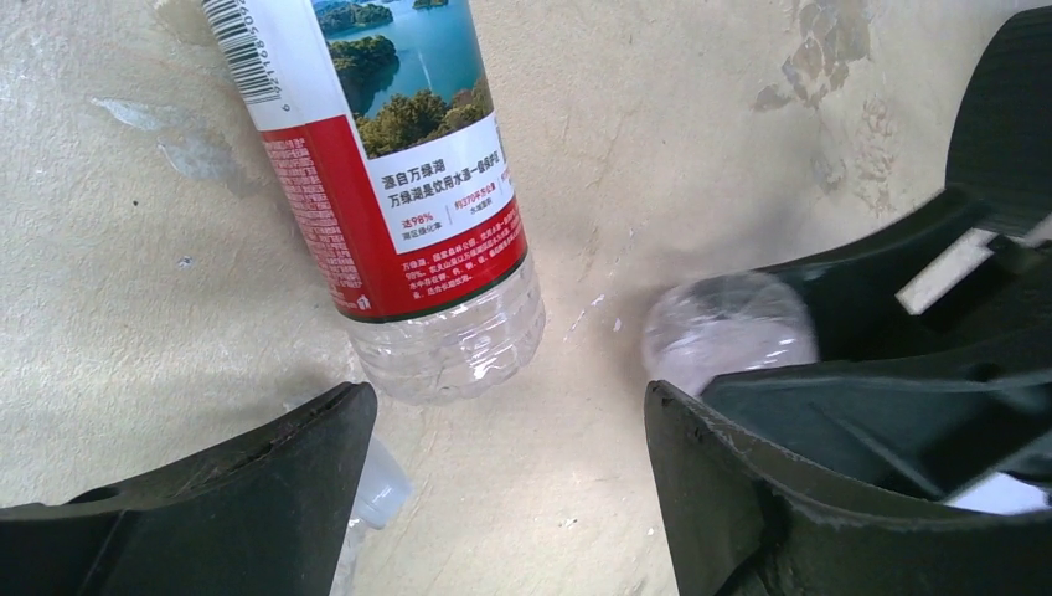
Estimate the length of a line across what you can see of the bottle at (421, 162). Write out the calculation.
True size ~ 5.6 cm
Endpoints: (296, 217), (498, 130)
Size in pixels = sqrt((498 - 296)**2 + (217 - 130)**2) = 220 px
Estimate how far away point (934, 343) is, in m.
0.208
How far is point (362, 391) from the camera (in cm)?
13.8
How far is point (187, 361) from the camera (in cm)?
16.7
